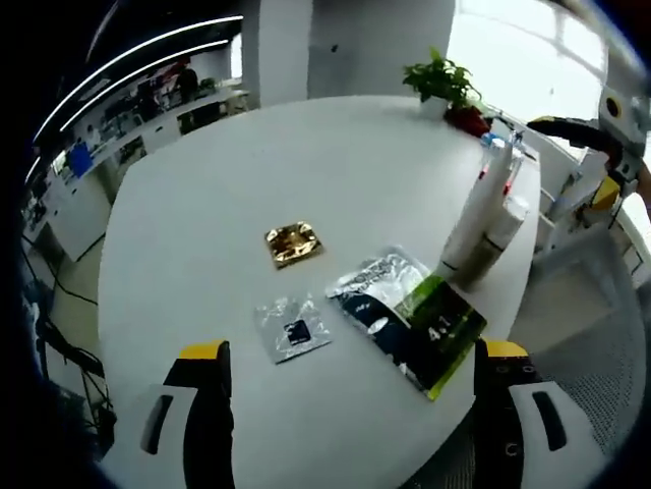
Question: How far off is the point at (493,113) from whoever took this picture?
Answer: 110.8cm

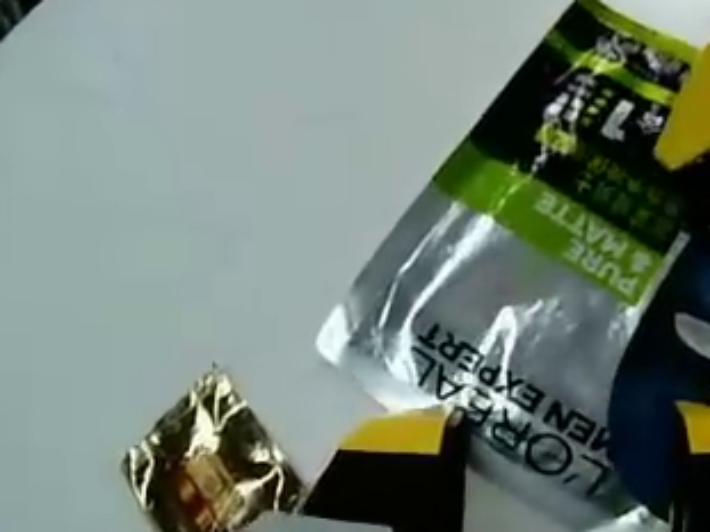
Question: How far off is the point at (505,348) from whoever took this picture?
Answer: 13.2cm

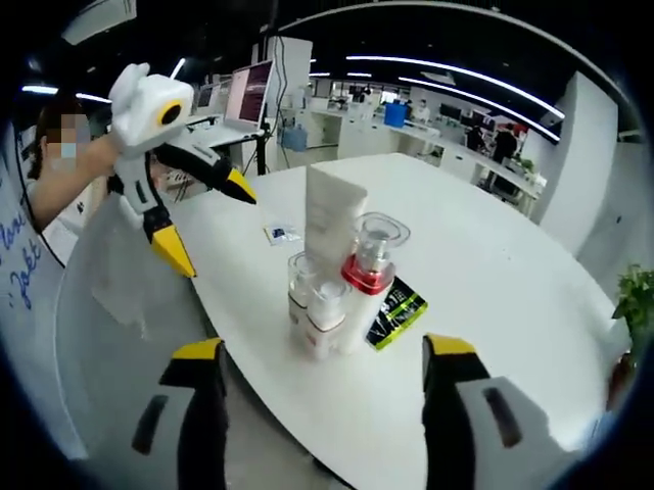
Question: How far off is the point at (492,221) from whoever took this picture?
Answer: 56.8cm

